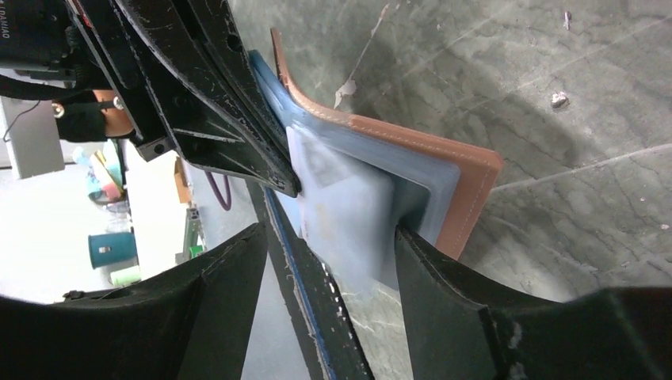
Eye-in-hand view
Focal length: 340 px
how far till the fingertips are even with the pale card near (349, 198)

1.1 cm

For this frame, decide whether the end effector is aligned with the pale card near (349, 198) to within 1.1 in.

yes

